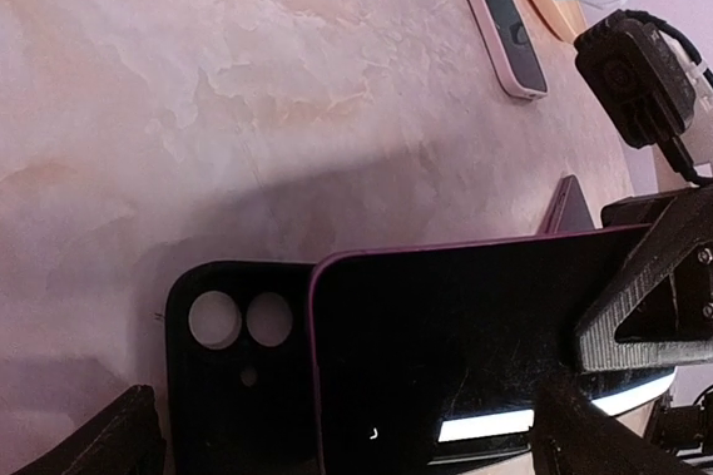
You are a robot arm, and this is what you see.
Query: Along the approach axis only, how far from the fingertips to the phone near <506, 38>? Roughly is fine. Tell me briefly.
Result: The phone near <506, 38> is 10 inches ahead.
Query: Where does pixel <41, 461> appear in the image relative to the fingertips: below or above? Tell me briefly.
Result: In the image, pixel <41, 461> is below the fingertips.
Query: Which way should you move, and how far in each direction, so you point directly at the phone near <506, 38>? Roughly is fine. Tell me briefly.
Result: Shift 5 inches to the right and 2 inches up.
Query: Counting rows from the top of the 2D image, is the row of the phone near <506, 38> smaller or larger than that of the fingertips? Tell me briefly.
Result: The row number is smaller for the phone near <506, 38>.
